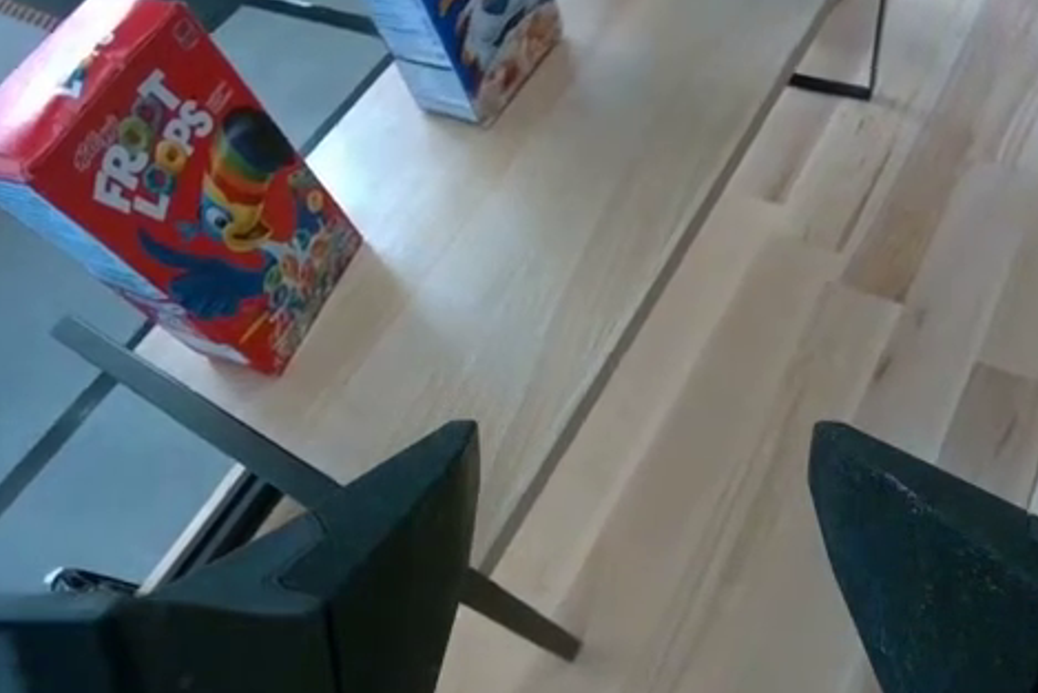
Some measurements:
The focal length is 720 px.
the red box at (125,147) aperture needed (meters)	0.078
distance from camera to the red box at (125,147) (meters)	0.210
